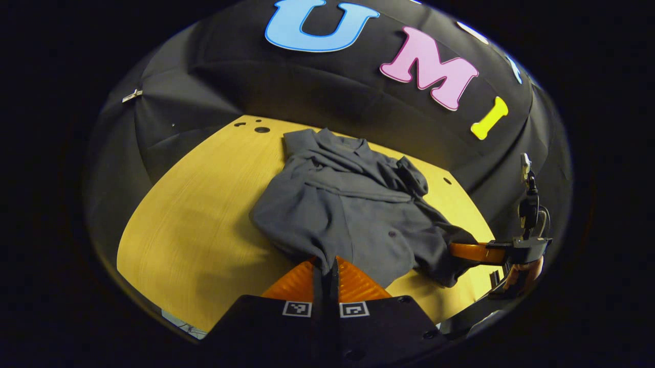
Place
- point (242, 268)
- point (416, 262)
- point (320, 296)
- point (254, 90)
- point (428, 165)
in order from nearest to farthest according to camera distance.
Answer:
point (320, 296)
point (242, 268)
point (416, 262)
point (254, 90)
point (428, 165)

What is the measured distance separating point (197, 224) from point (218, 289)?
0.125 meters

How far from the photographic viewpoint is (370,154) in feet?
1.718

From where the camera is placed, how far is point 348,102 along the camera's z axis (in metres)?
0.483

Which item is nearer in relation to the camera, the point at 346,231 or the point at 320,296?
the point at 320,296

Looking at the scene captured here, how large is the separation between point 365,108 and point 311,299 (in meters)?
0.586

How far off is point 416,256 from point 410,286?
0.061 m

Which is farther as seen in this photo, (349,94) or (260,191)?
(349,94)

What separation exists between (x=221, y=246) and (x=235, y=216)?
0.211ft

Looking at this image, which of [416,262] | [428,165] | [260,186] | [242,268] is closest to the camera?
[242,268]

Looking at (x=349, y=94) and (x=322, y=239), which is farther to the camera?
(x=349, y=94)

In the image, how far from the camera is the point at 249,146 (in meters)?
0.404

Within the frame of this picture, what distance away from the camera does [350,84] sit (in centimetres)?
41.8

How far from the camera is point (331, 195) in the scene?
0.996 feet

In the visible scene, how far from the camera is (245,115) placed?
55.8cm

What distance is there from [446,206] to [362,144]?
0.386 m

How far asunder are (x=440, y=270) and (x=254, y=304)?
0.918 ft

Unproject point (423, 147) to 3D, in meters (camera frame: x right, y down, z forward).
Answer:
(0.419, -0.200, 0.607)

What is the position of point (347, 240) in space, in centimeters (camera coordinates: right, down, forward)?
(2.8, 8.2, 21.6)

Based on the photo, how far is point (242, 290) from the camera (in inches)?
5.83

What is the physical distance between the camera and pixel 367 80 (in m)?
0.396

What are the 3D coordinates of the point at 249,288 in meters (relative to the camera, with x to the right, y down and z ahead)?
(-0.099, 0.145, 0.154)

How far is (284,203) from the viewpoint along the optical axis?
0.247 m
